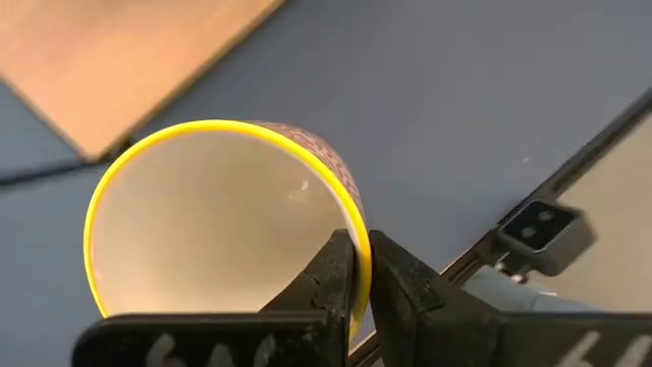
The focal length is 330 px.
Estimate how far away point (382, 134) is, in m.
0.25
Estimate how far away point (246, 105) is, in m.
0.23
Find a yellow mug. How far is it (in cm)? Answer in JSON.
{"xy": [222, 200], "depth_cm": 12.8}
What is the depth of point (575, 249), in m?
0.23
